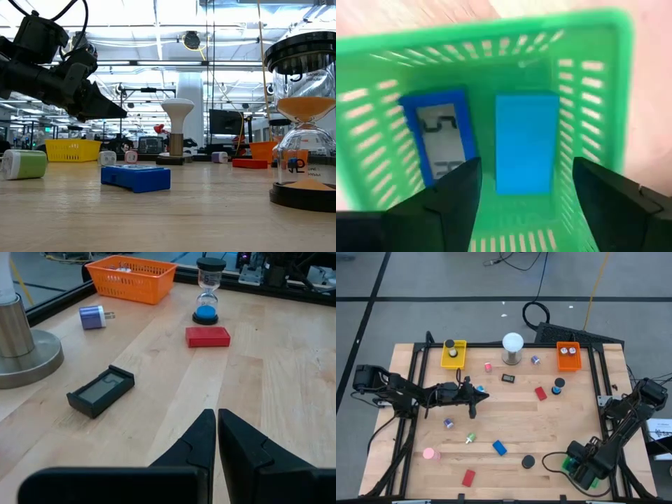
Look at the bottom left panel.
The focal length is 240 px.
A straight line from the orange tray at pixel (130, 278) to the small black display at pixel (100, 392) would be 271 millimeters long.
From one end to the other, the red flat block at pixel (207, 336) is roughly 64 millimeters.
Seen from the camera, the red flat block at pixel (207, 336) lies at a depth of 340 millimeters.
